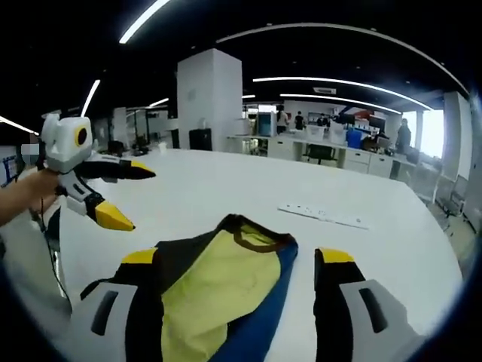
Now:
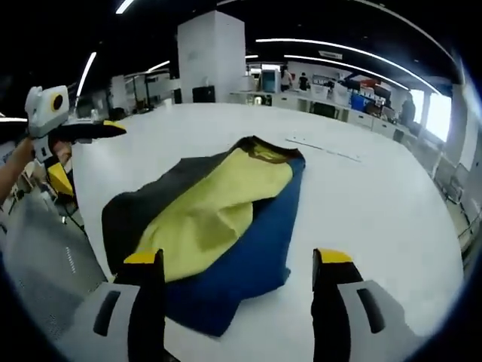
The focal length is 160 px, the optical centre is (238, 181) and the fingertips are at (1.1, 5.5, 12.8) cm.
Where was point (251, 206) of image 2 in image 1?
[226, 327]
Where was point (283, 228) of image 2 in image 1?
[260, 344]
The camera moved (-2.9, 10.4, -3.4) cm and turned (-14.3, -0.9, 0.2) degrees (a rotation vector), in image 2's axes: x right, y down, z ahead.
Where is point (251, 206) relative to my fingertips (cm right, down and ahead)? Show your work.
Match in image 1: (226, 327)
Lens distortion: too large to triangulate
Estimated depth: about 20.7 cm
Right of the camera = (x - centre x) * depth / focal length = (251 - 238) * 20.7 / 160 = 1.7 cm
Down from the camera = (y - centre y) * depth / focal length = (206 - 181) * 20.7 / 160 = 3.2 cm
Offset = (right, down, depth) - fingertips = (1.7, 3.2, 20.7) - (1.1, 5.5, 12.8) = (0.6, -2.3, 7.9) cm
Between the fingers? no
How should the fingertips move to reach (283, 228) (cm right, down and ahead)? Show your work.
Match in image 1: (260, 344)
Lens distortion: too large to triangulate
Estimated depth: about 20.0 cm
Right of the camera: about 6.1 cm
Down from the camera: about 6.3 cm
Offset = (right, down, depth) - fingertips = (6.1, 6.3, 20.0) - (1.1, 5.5, 12.8) = (5.0, 0.8, 7.2) cm
Between the fingers? no
